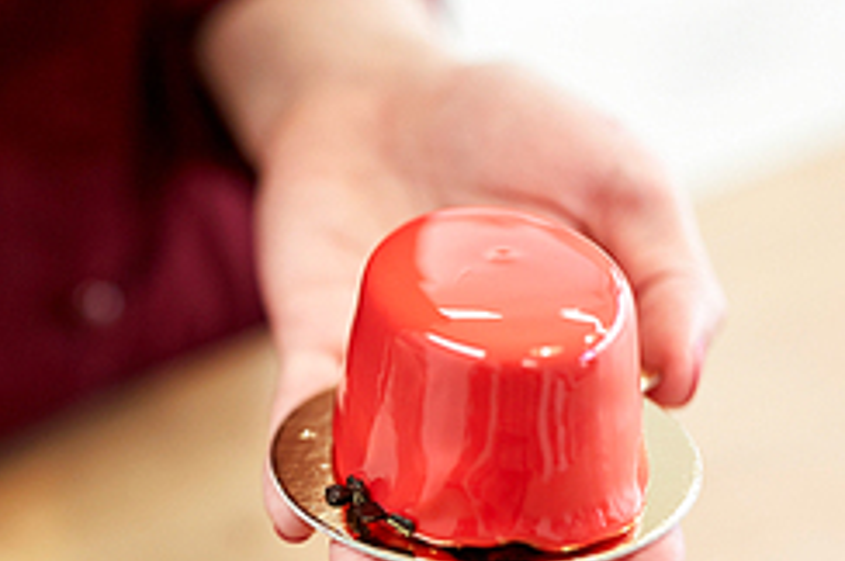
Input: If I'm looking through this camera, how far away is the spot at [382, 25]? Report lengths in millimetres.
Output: 514
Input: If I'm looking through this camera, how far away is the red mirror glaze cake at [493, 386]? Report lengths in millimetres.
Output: 373
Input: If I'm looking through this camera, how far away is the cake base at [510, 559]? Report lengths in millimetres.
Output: 387
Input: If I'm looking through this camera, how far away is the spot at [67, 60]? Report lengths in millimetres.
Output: 549
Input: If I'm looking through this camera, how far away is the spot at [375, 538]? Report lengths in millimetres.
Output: 390
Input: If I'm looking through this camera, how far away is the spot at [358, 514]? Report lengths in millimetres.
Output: 395
